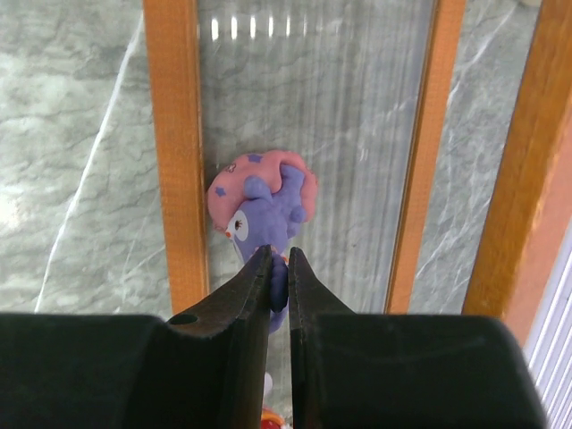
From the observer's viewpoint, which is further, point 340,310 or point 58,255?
point 58,255

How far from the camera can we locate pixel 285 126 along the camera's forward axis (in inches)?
8.22

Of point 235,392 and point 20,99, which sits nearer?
point 235,392

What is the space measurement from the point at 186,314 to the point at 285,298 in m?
0.025

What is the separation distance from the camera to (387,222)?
11.02 inches

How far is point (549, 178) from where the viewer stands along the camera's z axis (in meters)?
0.060

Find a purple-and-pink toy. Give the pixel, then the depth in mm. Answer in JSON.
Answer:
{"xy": [264, 201], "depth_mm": 165}

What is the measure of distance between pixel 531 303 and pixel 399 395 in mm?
64

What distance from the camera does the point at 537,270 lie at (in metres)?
0.071

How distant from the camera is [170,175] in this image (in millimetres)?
166

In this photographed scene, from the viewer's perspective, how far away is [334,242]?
26.1 centimetres

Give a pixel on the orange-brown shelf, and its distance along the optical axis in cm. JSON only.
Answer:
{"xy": [174, 134], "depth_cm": 15.9}

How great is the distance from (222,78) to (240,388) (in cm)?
15.9

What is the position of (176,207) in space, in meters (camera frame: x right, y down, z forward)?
(-0.057, -0.002, 0.171)

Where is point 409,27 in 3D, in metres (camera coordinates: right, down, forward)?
(0.076, -0.121, 0.227)

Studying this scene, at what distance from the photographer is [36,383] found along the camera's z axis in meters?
0.030

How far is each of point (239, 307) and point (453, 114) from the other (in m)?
0.260

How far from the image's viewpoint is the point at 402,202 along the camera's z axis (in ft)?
0.873

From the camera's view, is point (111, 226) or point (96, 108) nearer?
point (96, 108)
